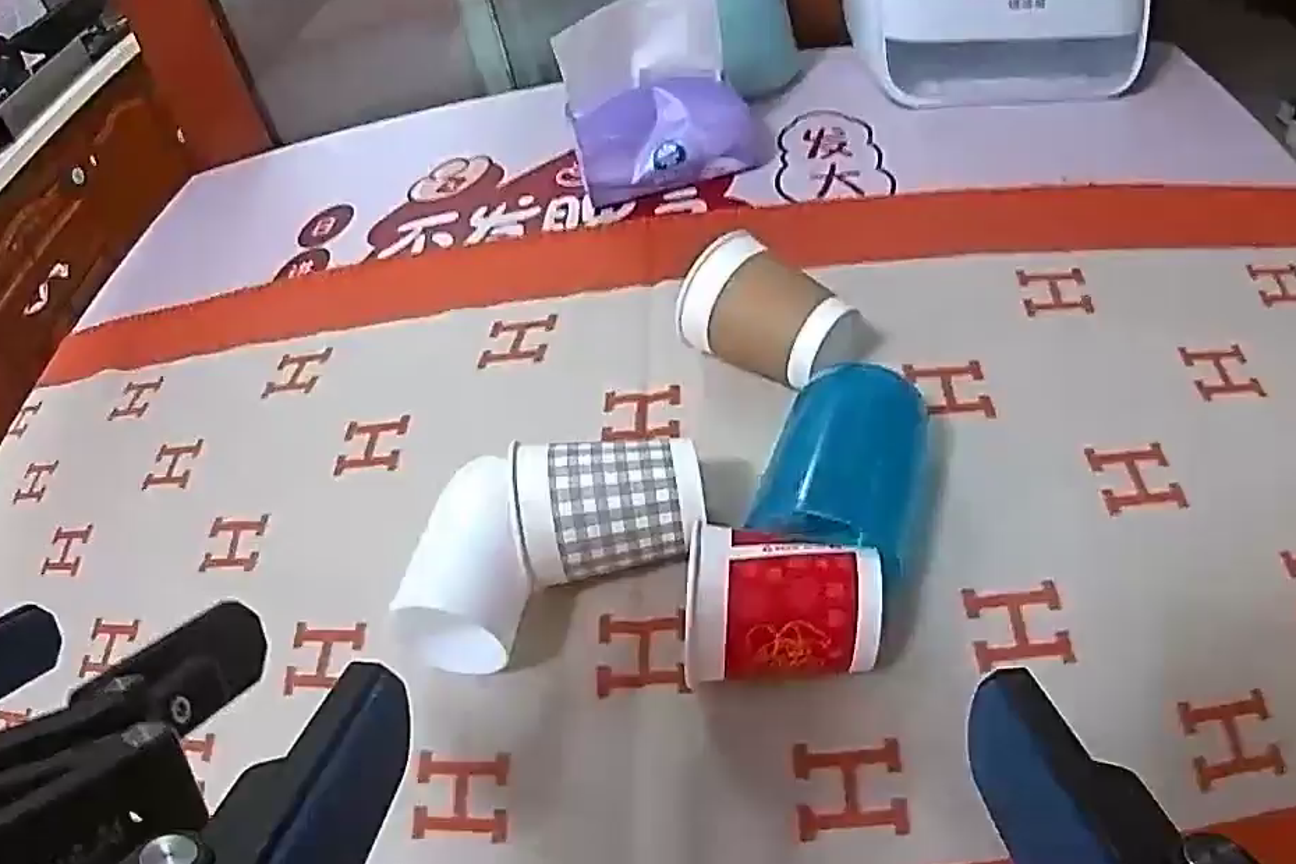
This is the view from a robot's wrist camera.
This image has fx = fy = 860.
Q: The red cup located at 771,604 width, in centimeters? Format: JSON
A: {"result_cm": 8.1}
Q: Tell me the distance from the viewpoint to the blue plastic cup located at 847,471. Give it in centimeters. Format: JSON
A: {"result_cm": 38.1}
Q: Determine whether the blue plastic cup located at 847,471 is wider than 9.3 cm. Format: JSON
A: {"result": false}
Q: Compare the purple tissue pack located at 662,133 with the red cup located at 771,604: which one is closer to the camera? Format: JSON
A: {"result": "red cup"}
